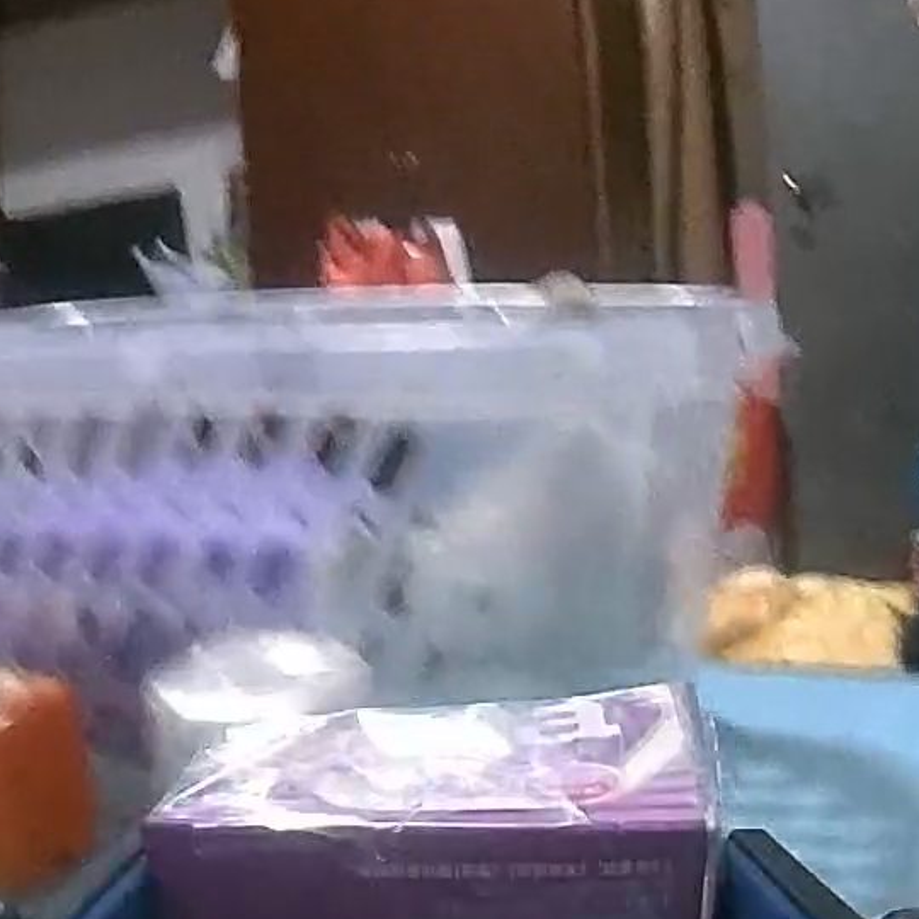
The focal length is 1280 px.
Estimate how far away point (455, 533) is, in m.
0.264
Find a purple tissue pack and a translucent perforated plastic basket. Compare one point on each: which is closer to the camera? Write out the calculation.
Purple tissue pack: at (373, 872), depth ≈ 12.8 cm
Translucent perforated plastic basket: at (477, 487), depth ≈ 25.9 cm
Depths: 12.8 < 25.9
Closer: purple tissue pack
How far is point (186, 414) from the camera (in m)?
0.271
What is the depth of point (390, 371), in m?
0.248
